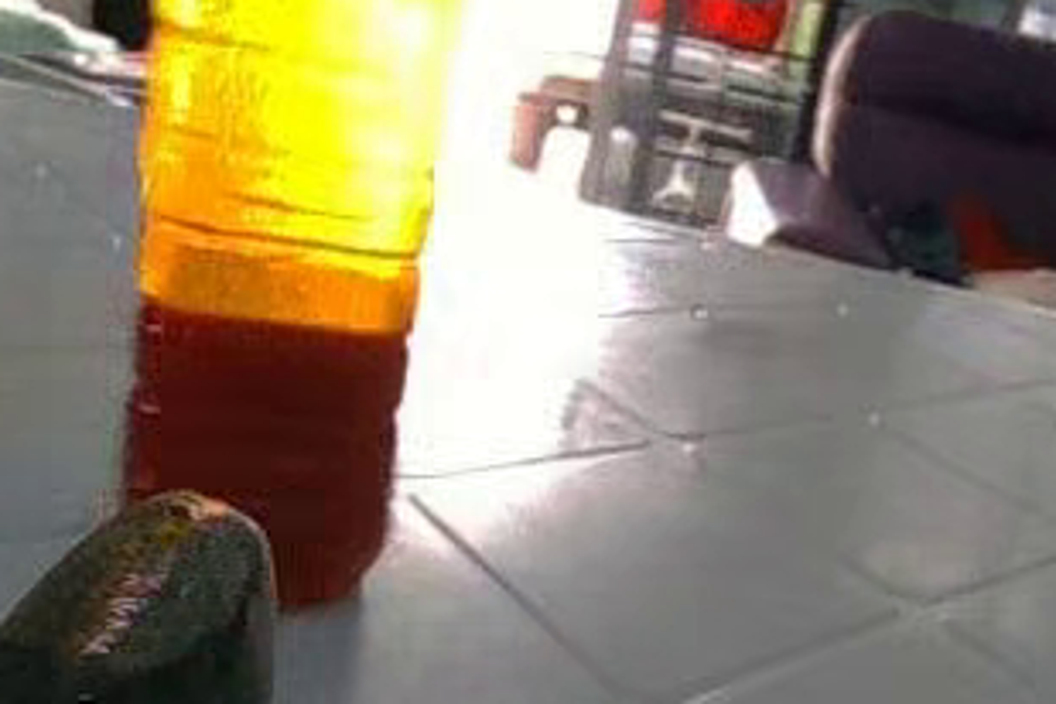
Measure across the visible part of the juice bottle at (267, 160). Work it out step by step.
Real size ≈ 5.3 cm
Endpoints: (143, 154), (436, 169)
Size in pixels = √((436 - 143)² + (169 - 154)²) = 293 px
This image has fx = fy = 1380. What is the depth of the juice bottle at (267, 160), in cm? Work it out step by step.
Depth = focal length · real size / size in pixels = 1380 · 5.3 / 293 = 25.0 cm
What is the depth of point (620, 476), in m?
0.39
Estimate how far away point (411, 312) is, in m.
0.28
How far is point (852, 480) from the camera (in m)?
0.42
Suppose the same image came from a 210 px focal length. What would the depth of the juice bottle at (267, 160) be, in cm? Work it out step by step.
Depth = focal length · real size / size in pixels = 210 · 5.3 / 293 = 3.8 cm
